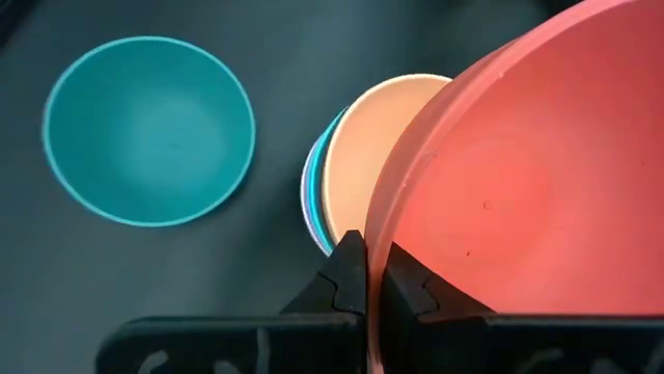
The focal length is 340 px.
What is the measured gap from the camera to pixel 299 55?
364 millimetres

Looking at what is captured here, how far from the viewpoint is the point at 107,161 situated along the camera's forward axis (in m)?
0.28

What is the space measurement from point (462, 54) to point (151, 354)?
0.46m

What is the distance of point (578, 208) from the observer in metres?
0.14

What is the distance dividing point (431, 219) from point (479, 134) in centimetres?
3.8

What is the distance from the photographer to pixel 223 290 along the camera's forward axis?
33.0 centimetres

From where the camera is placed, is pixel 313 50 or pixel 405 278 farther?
pixel 313 50

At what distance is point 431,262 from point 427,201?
28mm

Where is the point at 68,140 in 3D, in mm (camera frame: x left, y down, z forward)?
(205, -38, 256)

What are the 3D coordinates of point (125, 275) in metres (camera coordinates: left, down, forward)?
(0.196, 0.080, 0.311)

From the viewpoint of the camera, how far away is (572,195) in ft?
0.47

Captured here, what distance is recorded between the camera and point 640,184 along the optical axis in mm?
139

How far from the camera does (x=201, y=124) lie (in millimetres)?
315

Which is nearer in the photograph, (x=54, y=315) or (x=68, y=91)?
(x=68, y=91)

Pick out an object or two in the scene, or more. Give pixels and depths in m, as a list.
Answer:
- teal bowl (148, 129): 0.305 m

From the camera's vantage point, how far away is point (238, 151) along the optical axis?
29.7 centimetres

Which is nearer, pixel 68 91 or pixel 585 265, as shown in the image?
pixel 585 265

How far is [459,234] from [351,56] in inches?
11.50
